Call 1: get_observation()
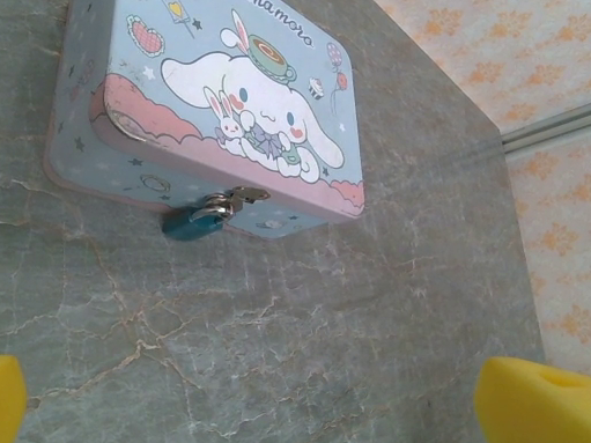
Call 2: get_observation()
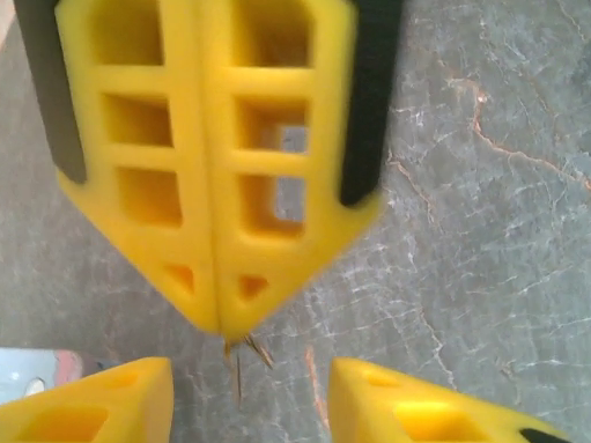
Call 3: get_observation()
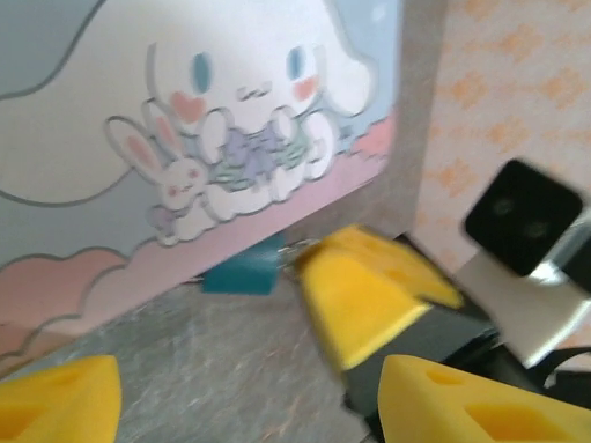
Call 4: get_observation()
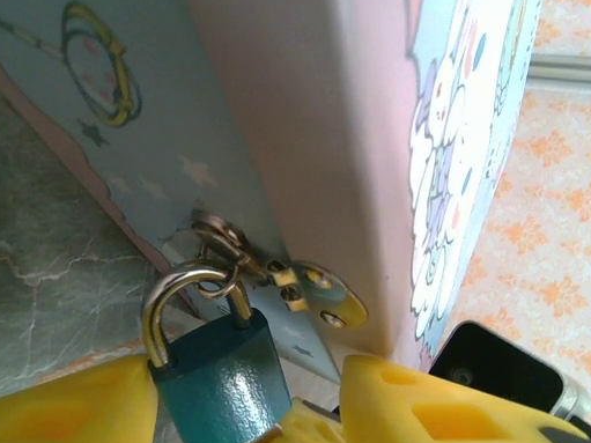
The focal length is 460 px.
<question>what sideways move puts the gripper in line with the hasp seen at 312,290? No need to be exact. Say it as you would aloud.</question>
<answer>One centimetre right</answer>
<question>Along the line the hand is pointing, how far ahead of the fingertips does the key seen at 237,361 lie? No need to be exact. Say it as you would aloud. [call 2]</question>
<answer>Eighteen centimetres</answer>
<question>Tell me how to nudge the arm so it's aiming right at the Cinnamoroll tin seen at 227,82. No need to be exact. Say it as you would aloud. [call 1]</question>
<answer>One centimetre left, three centimetres up</answer>
